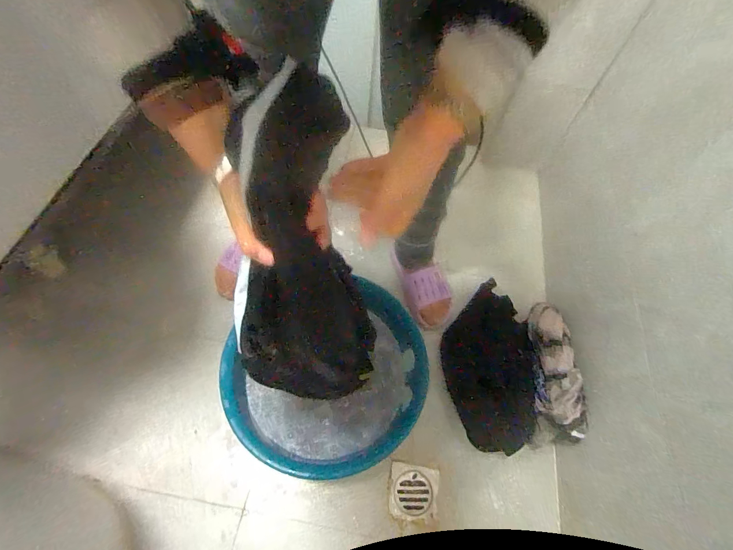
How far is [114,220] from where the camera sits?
0.858 metres

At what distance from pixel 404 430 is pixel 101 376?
0.643 m

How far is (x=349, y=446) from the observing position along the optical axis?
26.24 inches

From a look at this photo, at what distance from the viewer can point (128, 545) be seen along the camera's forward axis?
2.053 ft

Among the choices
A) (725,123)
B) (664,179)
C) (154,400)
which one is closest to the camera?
(725,123)

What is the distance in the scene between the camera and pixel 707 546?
1.375ft

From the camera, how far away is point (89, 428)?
27.87 inches

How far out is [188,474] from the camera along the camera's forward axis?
2.331ft

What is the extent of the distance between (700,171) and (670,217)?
74mm

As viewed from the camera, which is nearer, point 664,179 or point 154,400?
point 664,179

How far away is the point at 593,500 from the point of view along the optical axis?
62.4 centimetres

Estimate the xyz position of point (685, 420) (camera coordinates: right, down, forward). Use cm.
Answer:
(41.5, 18.9, 47.4)

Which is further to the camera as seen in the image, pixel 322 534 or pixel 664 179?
pixel 322 534

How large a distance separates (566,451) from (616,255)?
39.4cm

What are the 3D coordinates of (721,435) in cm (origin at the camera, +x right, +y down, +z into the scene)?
(41.9, 18.9, 43.0)

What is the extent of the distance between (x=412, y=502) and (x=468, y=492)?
11.3cm

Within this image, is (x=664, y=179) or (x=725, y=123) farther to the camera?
(x=664, y=179)

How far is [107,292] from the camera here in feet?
2.873

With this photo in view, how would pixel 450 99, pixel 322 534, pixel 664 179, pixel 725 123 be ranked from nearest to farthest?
1. pixel 450 99
2. pixel 725 123
3. pixel 664 179
4. pixel 322 534

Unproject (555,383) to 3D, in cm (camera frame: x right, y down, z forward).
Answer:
(35.6, 20.5, 68.7)

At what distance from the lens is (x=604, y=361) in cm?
65.1

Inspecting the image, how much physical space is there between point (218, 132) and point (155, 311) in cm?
68.3

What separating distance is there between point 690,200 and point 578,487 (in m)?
0.524
